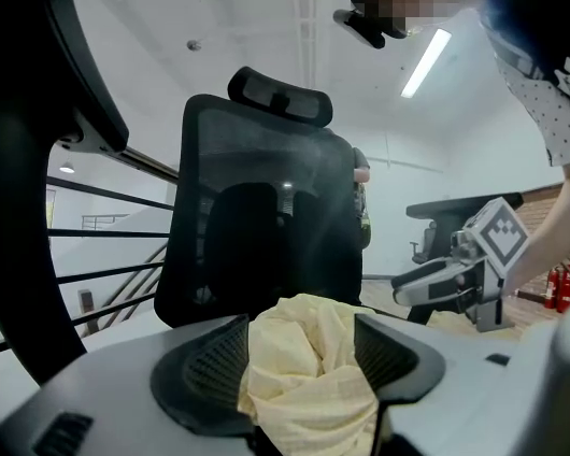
Depth-wise, of the spot at (449, 294) and the spot at (198, 224), the nearer is the spot at (449, 294).
The scene depth at the spot at (442, 168) is 230.8 centimeters.
Taking depth into account, the spot at (369, 278) and the spot at (442, 168) are 273.2 centimeters apart.
Relative to the camera, the spot at (291, 124) sits at a depth of 48.2 centimeters.
Looking through the camera, the spot at (415, 294) is about 15.0 centimeters away.
